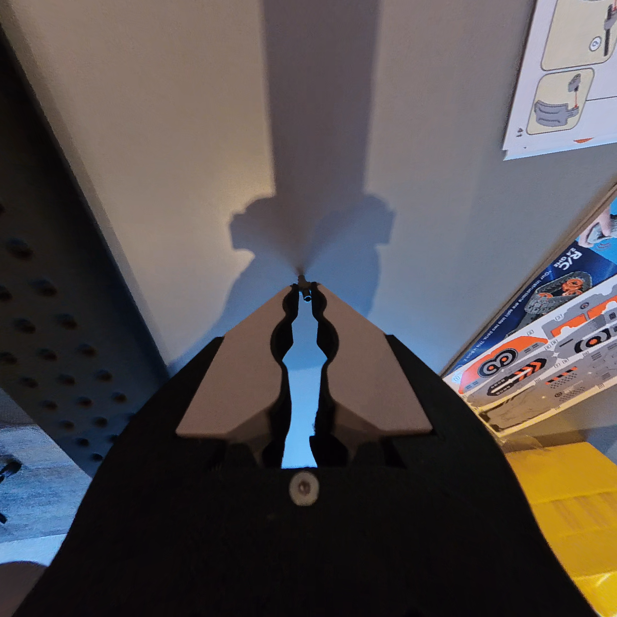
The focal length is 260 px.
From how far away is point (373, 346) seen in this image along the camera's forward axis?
9.1 centimetres

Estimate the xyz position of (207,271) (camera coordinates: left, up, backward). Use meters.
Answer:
(0.064, 0.023, -0.164)

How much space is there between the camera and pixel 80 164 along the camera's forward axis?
0.13m

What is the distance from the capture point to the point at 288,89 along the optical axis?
4.80 inches

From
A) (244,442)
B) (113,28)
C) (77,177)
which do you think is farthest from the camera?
(77,177)

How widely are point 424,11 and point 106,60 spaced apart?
13.9cm

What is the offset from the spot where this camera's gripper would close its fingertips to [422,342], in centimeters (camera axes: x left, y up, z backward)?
(-9.2, -4.0, -5.2)

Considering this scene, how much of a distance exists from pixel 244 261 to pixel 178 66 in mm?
93

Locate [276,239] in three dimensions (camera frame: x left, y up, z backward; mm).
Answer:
(19, 42, -157)

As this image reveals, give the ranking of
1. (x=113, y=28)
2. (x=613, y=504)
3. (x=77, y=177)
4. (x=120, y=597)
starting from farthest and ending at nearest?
(x=613, y=504) > (x=77, y=177) > (x=113, y=28) > (x=120, y=597)

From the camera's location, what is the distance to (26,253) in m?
0.13

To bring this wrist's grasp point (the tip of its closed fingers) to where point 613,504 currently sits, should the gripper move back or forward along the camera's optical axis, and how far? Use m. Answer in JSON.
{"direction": "forward", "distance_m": 0.086}

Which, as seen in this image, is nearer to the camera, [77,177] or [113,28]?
[113,28]

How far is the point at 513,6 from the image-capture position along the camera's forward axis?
113mm

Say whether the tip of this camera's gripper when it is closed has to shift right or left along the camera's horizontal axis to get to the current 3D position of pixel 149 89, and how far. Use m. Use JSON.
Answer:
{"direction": "left", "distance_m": 0.071}

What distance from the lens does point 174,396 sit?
0.07 m

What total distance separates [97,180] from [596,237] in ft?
0.97

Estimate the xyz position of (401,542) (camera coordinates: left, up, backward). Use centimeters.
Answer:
(-1.6, -3.9, -4.3)

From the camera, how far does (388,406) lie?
7.0cm

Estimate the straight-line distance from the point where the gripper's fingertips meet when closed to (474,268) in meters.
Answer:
0.12

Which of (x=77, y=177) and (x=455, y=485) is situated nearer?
(x=455, y=485)

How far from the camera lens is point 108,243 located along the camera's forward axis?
0.15m

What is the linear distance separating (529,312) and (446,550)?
0.695 feet

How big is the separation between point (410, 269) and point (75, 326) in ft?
0.69

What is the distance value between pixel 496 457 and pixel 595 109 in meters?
0.19

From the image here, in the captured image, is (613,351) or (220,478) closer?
(220,478)

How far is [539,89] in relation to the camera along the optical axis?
126 millimetres
